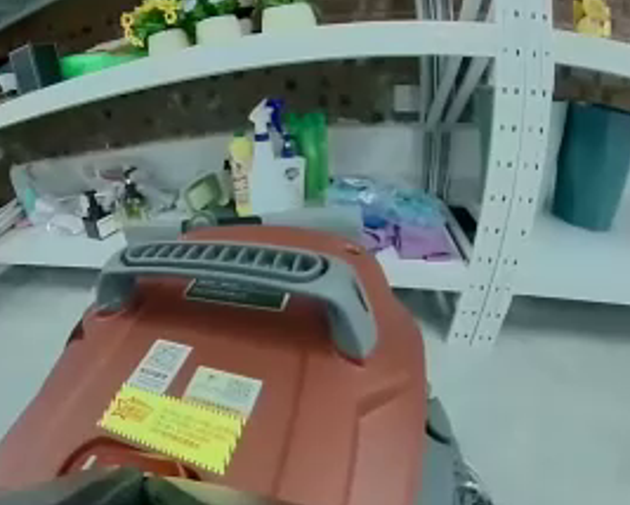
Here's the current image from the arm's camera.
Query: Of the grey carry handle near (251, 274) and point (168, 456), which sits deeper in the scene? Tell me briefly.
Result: The grey carry handle near (251, 274).
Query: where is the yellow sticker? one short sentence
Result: the yellow sticker is on top of the red machine.
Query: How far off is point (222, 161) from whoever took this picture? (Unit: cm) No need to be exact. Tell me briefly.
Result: 130 cm or so.
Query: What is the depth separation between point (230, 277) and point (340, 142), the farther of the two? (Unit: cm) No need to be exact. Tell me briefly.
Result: I'd say 111 cm.
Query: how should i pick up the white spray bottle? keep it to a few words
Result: grip its body, avoid the trigger
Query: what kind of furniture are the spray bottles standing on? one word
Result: shelf
